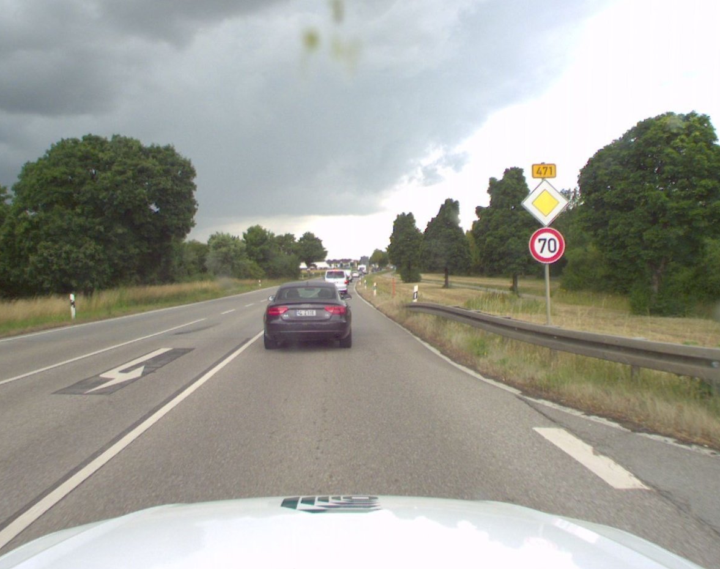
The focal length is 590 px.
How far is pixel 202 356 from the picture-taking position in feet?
36.7

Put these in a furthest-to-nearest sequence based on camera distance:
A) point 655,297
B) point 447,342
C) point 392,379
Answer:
point 655,297 > point 447,342 > point 392,379

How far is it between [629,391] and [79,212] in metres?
32.4

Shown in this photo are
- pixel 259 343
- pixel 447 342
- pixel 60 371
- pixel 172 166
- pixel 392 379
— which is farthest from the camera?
pixel 172 166

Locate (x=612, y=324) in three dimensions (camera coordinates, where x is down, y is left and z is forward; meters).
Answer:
(1.72, -10.83, 26.75)

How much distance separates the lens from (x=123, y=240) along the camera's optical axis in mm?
33380

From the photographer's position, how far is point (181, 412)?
6.57m

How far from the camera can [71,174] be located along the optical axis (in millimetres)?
33103

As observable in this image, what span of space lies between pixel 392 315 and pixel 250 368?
1180cm

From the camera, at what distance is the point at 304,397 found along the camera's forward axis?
7483 mm

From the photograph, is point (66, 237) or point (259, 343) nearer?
point (259, 343)

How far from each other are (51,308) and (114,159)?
13.2 meters

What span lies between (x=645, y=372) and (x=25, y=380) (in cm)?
859

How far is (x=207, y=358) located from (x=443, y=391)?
5.15 meters

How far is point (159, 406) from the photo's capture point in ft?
22.4

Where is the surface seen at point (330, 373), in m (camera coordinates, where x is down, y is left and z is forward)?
(1.36, 0.50, 9.22)

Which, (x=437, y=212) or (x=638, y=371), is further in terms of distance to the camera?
(x=437, y=212)

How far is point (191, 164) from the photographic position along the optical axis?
36.6 meters

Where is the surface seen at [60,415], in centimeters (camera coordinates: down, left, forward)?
(146, 342, 653)

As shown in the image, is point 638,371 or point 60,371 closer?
point 638,371

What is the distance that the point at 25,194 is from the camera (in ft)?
107

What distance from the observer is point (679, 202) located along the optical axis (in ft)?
92.5

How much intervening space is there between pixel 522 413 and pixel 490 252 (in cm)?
4287
